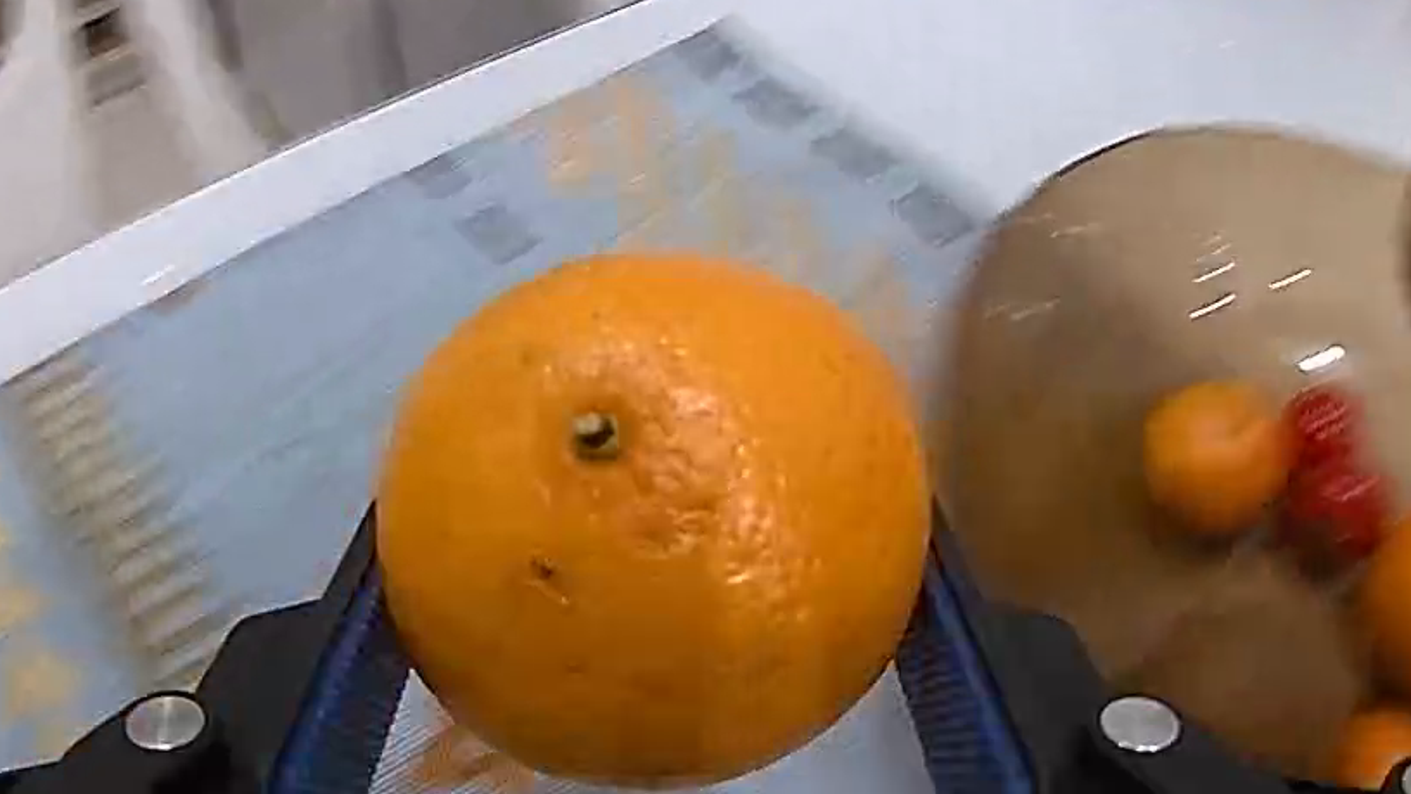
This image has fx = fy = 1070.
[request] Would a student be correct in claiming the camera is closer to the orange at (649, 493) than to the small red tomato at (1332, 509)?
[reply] yes
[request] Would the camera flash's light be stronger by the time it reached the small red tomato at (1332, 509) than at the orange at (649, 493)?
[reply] no
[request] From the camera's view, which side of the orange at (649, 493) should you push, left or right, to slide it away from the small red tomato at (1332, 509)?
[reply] right
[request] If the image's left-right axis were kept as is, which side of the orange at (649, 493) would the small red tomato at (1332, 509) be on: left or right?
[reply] right
